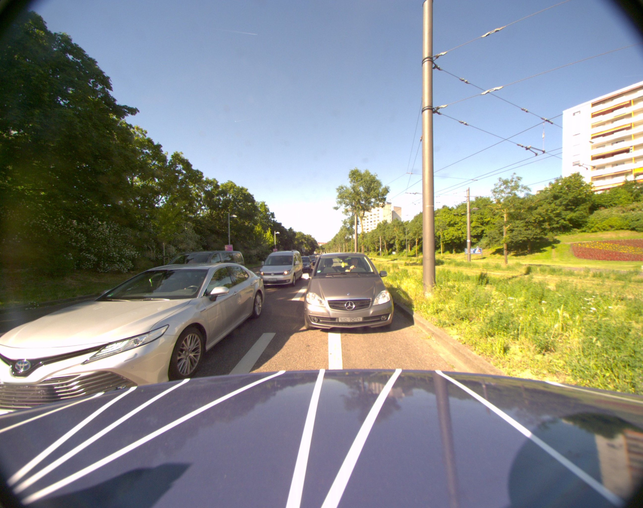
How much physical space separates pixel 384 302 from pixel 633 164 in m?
90.7

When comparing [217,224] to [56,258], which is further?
[217,224]

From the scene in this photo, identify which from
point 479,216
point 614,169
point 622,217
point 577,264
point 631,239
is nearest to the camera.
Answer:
point 577,264

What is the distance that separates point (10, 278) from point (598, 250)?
53.4 meters

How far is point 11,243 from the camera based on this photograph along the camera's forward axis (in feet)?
35.8

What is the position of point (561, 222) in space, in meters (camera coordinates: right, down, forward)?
(37.10, -5.31, 35.04)

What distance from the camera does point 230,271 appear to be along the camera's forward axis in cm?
496

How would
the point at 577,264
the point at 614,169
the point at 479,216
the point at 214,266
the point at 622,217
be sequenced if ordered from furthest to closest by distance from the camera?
1. the point at 614,169
2. the point at 479,216
3. the point at 622,217
4. the point at 577,264
5. the point at 214,266

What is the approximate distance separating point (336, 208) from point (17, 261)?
65.4 ft

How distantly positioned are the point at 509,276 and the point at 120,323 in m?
17.3

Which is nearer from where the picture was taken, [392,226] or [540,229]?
[540,229]

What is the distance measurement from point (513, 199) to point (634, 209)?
33441mm

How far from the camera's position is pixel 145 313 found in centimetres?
311

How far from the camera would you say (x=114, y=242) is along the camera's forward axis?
15612mm

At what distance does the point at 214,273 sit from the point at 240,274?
105cm

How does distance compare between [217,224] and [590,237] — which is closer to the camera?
[217,224]

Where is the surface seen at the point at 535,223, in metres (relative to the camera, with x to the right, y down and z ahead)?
(31.54, -4.93, 33.52)

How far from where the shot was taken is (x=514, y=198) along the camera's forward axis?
58.1 ft

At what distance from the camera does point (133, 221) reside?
59.4 feet

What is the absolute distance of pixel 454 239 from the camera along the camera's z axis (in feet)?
165

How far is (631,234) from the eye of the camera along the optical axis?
30.9 meters

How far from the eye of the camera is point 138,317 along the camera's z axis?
290 cm

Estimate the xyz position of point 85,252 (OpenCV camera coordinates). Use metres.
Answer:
(-14.30, -0.22, 13.64)
